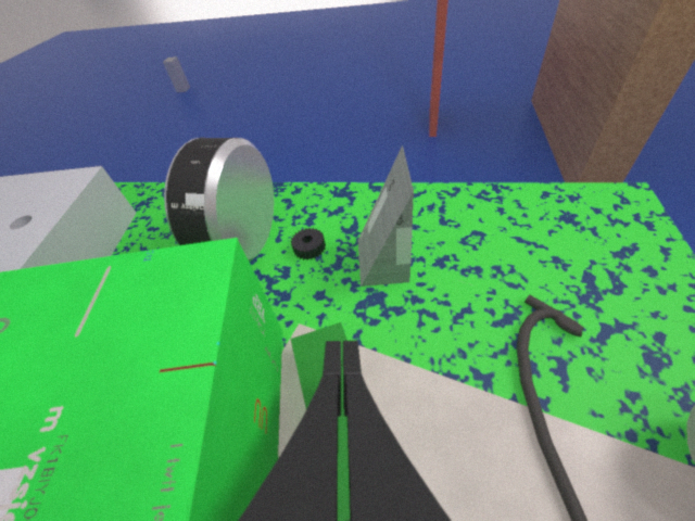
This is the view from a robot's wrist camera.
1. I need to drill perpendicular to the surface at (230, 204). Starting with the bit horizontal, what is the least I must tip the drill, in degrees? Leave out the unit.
0
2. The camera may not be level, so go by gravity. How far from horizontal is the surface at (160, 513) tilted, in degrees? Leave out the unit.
0
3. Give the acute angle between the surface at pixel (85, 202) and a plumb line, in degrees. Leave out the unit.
0
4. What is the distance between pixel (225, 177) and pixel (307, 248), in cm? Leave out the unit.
7
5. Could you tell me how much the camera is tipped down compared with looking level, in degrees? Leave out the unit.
48
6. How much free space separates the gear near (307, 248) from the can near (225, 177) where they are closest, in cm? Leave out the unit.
2
